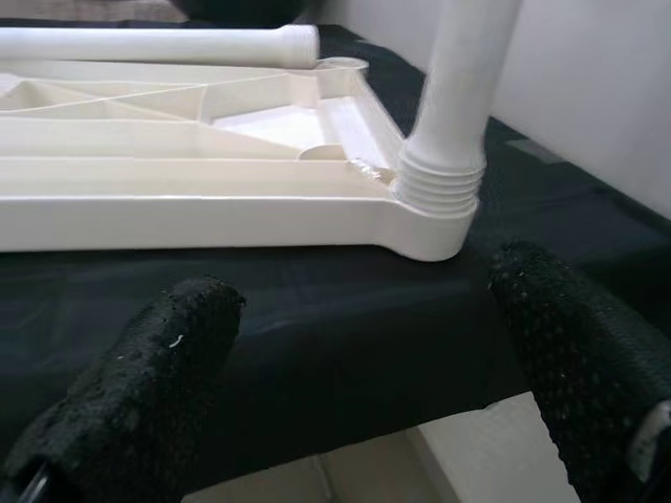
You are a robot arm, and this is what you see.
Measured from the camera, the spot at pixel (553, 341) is 75 mm away.
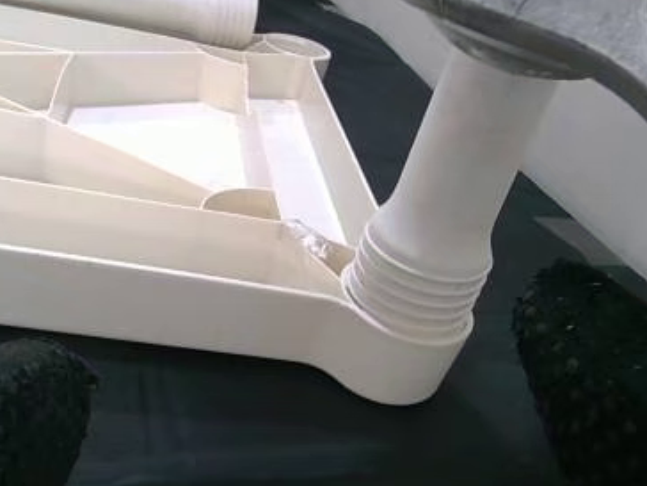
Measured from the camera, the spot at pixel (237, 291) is 238 mm away.
